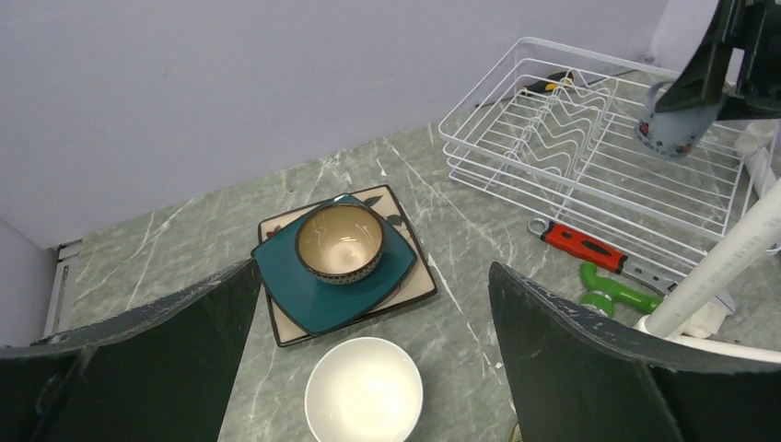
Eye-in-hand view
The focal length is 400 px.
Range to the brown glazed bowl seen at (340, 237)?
roughly 53 cm
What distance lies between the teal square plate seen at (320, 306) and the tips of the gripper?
roughly 36 cm
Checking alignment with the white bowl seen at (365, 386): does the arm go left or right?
left
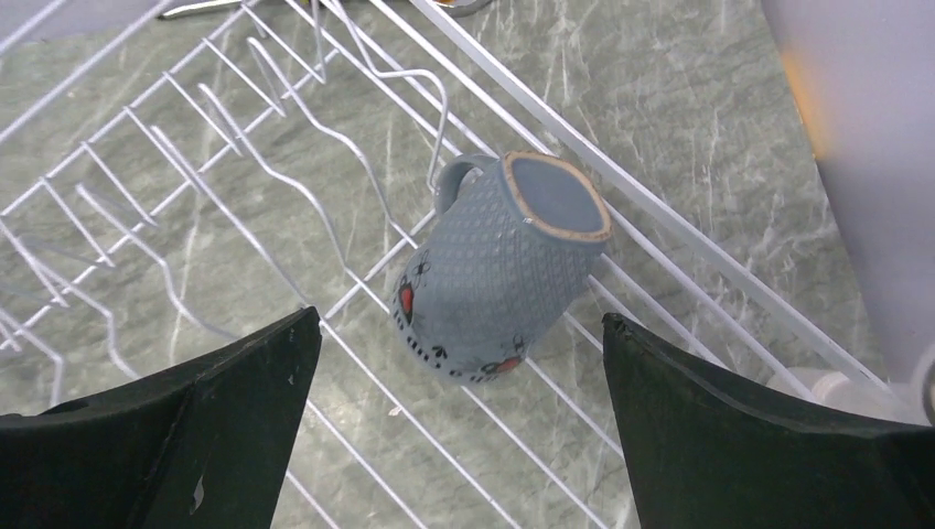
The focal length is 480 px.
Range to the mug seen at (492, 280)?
roughly 17 cm
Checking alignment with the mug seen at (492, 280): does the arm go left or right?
right
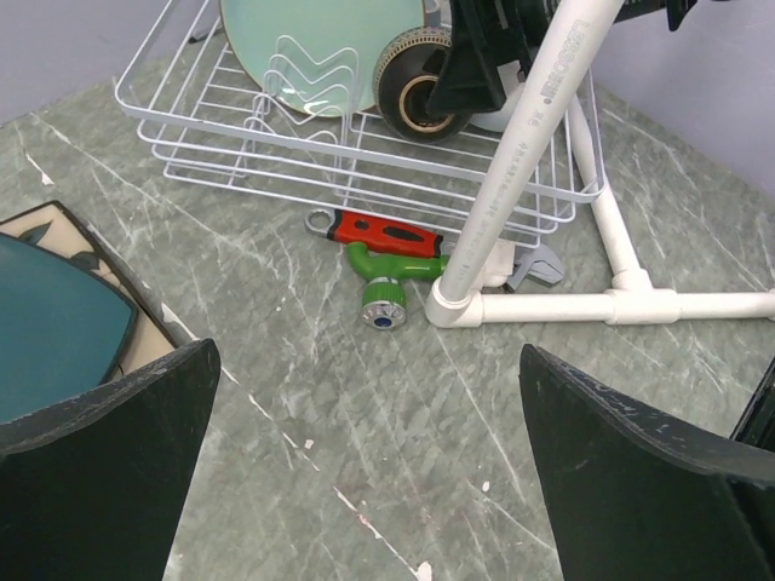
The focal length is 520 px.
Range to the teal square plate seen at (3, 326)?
roughly 39 cm
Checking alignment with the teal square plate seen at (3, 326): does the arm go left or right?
left
